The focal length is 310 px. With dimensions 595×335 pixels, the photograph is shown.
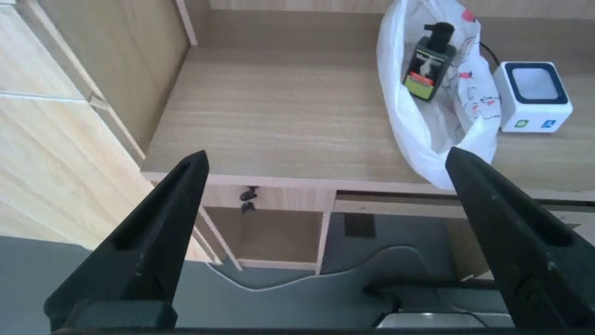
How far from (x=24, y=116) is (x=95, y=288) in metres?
0.554

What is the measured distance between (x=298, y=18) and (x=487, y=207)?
0.729 m

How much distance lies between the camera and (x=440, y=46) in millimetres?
494

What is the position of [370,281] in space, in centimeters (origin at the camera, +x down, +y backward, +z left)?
(37.2, -108.5, -26.2)

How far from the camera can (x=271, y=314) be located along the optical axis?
3.381 ft

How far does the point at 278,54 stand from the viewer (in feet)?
2.124

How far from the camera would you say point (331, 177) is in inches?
19.00

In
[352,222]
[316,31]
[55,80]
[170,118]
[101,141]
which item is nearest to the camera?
[55,80]

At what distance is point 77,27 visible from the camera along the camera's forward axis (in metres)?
0.383

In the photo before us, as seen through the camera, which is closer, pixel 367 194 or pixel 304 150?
pixel 304 150

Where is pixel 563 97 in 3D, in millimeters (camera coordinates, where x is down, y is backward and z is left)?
(-129, -499, -438)

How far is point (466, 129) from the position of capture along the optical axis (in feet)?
1.570

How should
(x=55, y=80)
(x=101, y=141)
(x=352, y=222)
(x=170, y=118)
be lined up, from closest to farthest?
1. (x=55, y=80)
2. (x=101, y=141)
3. (x=170, y=118)
4. (x=352, y=222)

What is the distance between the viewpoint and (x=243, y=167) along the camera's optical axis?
49.2 centimetres

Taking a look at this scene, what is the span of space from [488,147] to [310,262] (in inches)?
27.82

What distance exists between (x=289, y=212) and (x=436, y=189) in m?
0.668

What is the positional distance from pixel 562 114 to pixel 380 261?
0.759m

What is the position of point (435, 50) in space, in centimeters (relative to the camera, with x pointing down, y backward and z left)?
(-20.4, -49.9, -22.8)

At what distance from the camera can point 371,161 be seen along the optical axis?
0.500 m

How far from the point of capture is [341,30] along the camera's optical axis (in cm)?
69.6

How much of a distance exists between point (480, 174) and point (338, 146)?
0.407 metres

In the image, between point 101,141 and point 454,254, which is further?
point 454,254

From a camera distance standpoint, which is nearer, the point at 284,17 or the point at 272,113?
the point at 272,113
